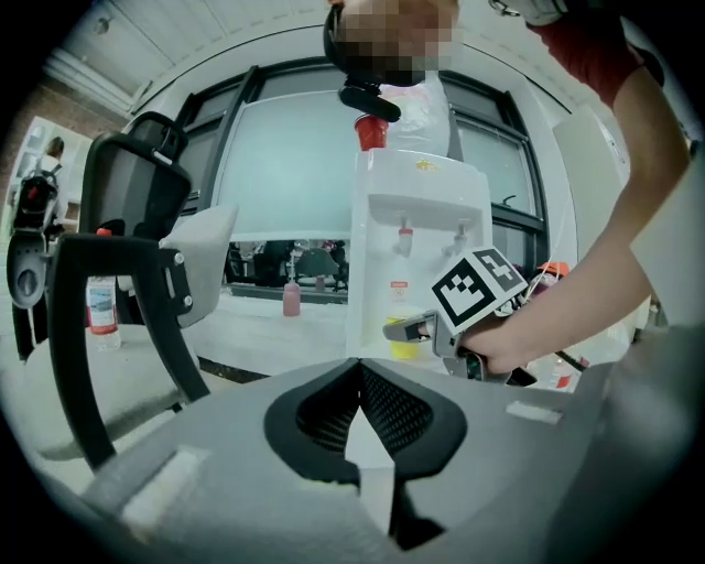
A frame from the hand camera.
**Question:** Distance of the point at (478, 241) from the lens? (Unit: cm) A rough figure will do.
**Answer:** about 30 cm

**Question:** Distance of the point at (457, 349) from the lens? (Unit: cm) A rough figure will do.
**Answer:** about 16 cm

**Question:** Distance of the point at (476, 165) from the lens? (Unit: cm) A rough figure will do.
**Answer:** about 90 cm

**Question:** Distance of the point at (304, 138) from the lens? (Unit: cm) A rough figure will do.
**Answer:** about 91 cm

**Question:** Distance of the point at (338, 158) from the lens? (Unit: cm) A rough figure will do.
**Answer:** about 92 cm

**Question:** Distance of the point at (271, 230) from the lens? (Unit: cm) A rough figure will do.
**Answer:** about 97 cm

